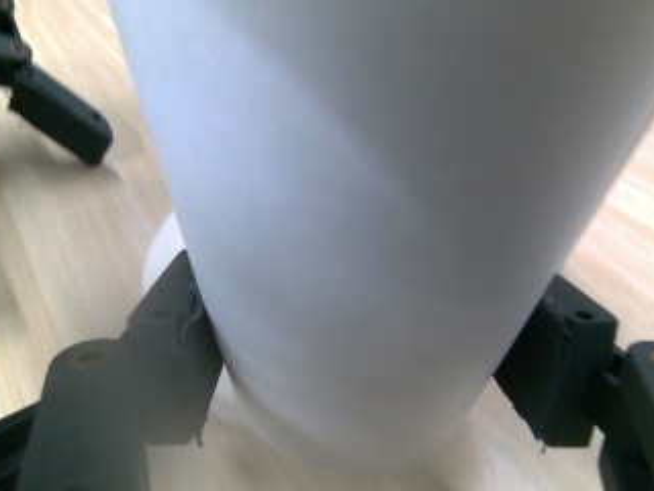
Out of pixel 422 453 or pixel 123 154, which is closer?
pixel 422 453

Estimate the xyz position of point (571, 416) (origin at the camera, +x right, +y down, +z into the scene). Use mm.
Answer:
(40, 28, 75)

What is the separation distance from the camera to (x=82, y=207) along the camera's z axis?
0.18 m

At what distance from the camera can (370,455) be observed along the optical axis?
0.09 m

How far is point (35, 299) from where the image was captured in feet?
0.48

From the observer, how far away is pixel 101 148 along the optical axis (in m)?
0.18

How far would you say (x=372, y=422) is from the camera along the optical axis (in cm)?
7.7

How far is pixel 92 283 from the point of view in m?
0.15

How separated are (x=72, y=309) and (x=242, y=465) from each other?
79 millimetres

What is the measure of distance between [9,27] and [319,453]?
0.20 meters

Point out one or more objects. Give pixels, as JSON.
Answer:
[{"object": "single paper cup", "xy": [389, 205]}]

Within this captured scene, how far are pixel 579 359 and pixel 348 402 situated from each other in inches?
1.46

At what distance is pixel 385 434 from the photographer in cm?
8.1

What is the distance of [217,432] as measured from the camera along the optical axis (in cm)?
12.1

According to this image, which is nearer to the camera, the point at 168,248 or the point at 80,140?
the point at 168,248

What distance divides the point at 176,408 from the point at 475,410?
86 millimetres

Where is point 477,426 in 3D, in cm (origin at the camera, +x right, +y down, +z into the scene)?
(4.0, 4.9, 12.1)

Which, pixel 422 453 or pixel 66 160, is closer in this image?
pixel 422 453
